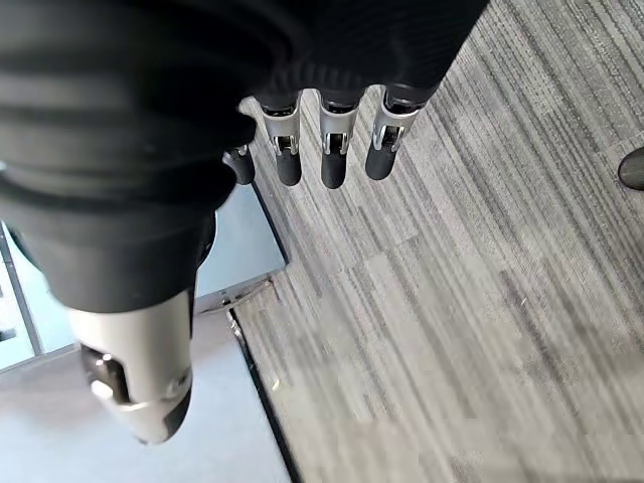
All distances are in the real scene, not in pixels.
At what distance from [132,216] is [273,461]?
4.890 ft

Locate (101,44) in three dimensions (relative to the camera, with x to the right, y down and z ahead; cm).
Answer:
(-2.8, -2.9, 4.4)

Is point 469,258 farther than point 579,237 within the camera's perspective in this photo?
Yes

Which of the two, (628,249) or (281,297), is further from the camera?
(281,297)

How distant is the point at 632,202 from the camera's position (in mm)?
473

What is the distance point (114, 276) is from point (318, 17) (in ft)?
0.224

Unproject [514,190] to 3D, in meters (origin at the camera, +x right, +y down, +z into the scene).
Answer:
(0.373, -0.118, 0.571)

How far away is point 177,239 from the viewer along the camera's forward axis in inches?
2.95

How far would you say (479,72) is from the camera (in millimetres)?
555

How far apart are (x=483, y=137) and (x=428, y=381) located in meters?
0.598

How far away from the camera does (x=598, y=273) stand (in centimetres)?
52.7

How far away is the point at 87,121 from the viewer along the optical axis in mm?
49

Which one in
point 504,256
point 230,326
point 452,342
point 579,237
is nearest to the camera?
point 579,237

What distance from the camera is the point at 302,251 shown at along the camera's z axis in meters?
1.005

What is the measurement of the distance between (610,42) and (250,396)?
139.4 cm

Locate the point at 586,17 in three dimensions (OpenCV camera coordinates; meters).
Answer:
(0.401, -0.342, 0.445)

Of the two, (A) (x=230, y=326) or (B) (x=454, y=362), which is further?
(A) (x=230, y=326)

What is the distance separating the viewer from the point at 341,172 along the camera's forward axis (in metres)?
0.178

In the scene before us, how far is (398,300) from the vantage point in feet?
2.663

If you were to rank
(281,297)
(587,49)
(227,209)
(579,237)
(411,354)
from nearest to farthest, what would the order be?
(587,49), (579,237), (411,354), (227,209), (281,297)

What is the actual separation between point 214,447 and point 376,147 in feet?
4.286

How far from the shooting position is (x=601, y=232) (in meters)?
0.509

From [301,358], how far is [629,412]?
0.868 m
